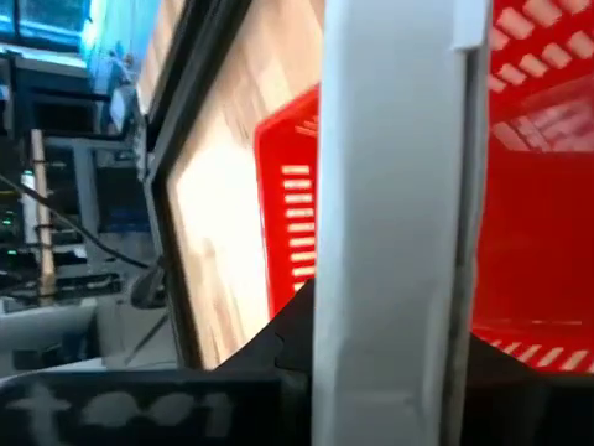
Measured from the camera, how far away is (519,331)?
139 millimetres

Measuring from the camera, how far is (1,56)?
12.236 ft

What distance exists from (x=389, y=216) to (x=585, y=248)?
10.8 cm

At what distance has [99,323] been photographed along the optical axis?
4836 mm

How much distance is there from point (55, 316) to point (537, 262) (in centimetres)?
518.8

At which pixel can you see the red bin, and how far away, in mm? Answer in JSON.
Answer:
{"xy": [588, 212], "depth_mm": 120}

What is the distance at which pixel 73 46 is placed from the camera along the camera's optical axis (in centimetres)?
436.7

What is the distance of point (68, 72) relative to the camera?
4.224m

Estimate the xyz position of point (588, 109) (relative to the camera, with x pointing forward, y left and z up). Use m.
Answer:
(0.117, -0.089, 0.035)

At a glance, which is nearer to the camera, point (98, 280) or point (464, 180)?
point (464, 180)

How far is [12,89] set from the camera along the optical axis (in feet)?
11.950

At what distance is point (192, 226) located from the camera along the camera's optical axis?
418 mm

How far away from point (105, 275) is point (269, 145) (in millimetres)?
3629

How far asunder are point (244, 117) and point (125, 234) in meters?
3.373

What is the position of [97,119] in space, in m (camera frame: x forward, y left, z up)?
(4.146, 2.015, 1.046)

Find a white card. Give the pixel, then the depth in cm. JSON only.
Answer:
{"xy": [395, 212], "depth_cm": 4.8}

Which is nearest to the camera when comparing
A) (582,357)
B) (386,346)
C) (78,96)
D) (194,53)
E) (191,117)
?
(386,346)

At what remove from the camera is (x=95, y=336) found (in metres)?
4.654

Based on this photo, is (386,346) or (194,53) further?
(194,53)
